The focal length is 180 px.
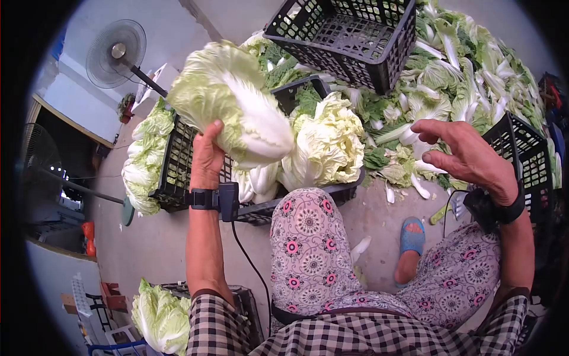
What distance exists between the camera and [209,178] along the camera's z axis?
0.965 feet

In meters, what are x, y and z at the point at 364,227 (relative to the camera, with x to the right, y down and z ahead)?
(0.221, 0.158, 0.585)

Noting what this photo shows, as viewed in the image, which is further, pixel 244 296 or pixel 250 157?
pixel 244 296

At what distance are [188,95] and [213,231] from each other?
0.769 feet

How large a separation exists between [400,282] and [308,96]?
2.061ft

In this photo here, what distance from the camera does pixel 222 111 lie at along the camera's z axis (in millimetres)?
283

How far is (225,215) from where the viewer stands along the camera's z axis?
29.4 centimetres

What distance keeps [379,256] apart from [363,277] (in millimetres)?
92

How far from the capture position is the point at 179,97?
0.233 m

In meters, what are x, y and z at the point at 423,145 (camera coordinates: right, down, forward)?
(0.432, -0.124, 0.518)

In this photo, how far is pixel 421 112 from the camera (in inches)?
18.75

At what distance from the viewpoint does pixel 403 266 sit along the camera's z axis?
43.3cm

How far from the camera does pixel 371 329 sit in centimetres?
19.2

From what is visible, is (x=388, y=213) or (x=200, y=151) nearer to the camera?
(x=200, y=151)

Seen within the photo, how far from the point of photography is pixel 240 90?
29.9 cm

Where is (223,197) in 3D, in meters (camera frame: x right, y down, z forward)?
(-0.130, 0.028, 0.292)

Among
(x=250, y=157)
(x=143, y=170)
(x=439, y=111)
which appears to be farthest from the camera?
(x=143, y=170)

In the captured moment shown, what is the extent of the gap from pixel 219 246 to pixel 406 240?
20.82 inches

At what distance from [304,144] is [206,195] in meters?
0.206

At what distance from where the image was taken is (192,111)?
25.7 centimetres

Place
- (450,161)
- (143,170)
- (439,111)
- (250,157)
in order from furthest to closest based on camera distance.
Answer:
(143,170), (439,111), (250,157), (450,161)

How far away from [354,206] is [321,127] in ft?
1.210

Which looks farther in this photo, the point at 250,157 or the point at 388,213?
the point at 388,213
